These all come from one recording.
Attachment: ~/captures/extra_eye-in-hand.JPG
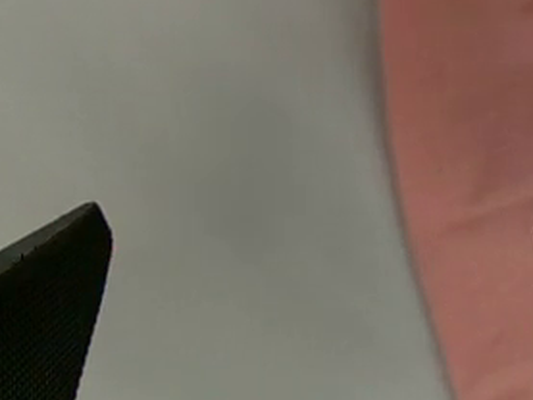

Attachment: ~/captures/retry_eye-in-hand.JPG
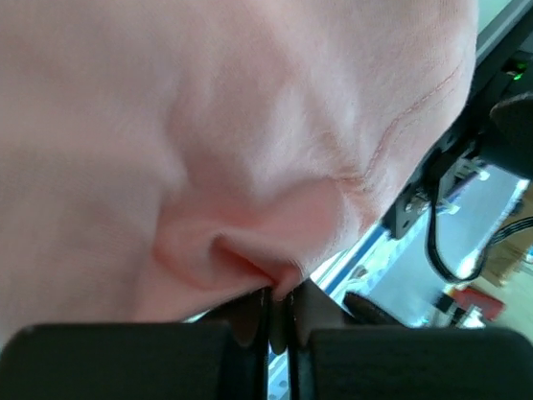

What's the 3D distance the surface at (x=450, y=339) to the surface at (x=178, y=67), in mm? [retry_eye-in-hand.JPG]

They're about 70 millimeters apart.

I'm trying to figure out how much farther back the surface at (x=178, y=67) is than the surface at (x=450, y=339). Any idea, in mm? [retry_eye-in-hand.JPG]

47 millimeters farther.

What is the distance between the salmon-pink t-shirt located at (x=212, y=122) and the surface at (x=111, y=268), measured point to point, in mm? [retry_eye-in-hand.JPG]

42 millimeters or so.

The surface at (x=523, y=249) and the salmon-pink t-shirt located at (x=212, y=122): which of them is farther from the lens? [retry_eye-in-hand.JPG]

the surface at (x=523, y=249)

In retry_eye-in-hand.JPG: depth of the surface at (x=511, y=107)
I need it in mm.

That's 104 millimeters.

